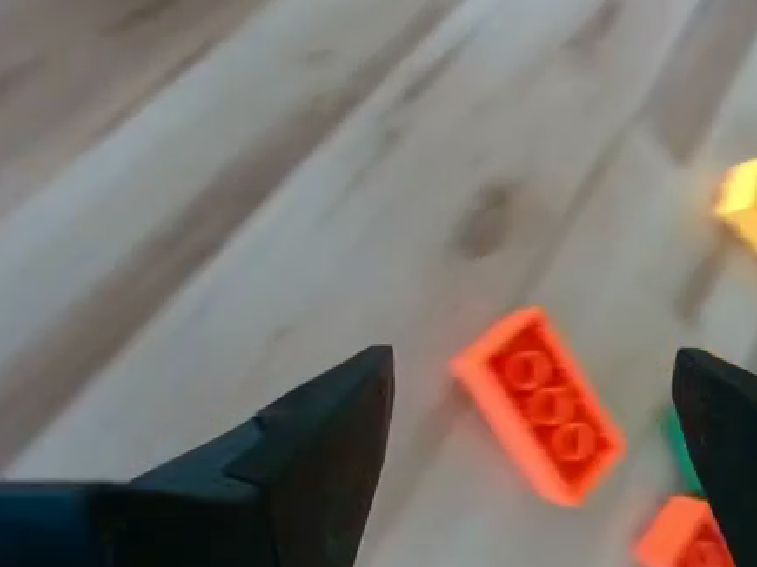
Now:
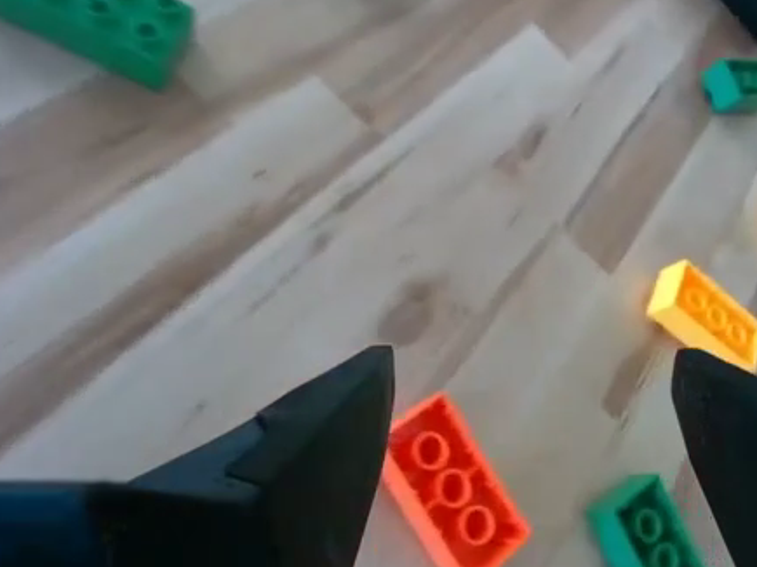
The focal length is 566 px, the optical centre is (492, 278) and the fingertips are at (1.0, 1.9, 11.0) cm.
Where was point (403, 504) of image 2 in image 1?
[500, 427]
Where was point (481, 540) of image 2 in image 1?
[580, 456]
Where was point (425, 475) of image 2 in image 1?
[523, 395]
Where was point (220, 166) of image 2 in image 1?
[272, 45]
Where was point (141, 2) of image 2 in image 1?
out of view
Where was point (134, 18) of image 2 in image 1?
out of view
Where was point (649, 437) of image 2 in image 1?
[719, 340]
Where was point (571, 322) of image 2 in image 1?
[648, 224]
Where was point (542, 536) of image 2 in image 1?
[631, 447]
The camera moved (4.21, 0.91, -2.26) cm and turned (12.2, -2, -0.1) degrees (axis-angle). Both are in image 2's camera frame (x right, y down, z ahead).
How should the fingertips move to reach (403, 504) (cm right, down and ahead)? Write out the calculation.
In image 1: (500, 427)
Lens distortion: small
With the camera's turn undone = (500, 427) rotated by (-12.2, 2, 0.1) degrees = (521, 566)
Parallax in x = 521 - 403 = 118 px
Pixels from centre = 521 - 492 = 29 px
Depth = (focal length * move right - pixels from centre * move ahead) / parallax = (566 * 4.21 - 29 * (-2.26)) / 118 = (2382.86 - (-65.54)) / 118 = 2448.4 / 118 = 20.7 cm
Right of the camera = (x - centre x) * depth / focal length = (403 - 492) * 20.7 / 566 = -3.3 cm
Down from the camera = (y - centre y) * depth / focal length = (504 - 278) * 20.7 / 566 = 8.3 cm
From the fingertips = (right, down, depth) - fingertips = (-3.3, 8.3, 20.7) - (1.0, 1.9, 11.0) = (-4.3, 6.4, 9.7) cm
Between the fingers? no
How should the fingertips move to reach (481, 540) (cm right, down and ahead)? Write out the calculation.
In image 1: (580, 456)
Lens distortion: small
With the camera's turn undone = (580, 456) rotated by (-12.2, 2, 0.1) degrees = (610, 602)
Parallax in x = 610 - 481 = 129 px
Pixels from centre = 610 - 492 = 118 px
Depth = (focal length * move right - pixels from centre * move ahead) / parallax = (566 * 4.21 - 118 * (-2.26)) / 129 = (2382.86 - (-266.68)) / 129 = 2649.54 / 129 = 20.5 cm
Right of the camera = (x - centre x) * depth / focal length = (481 - 492) * 20.5 / 566 = -0.4 cm
Down from the camera = (y - centre y) * depth / focal length = (540 - 278) * 20.5 / 566 = 9.5 cm
From the fingertips = (right, down, depth) - fingertips = (-0.4, 9.5, 20.5) - (1.0, 1.9, 11.0) = (-1.4, 7.6, 9.5) cm
Between the fingers? no
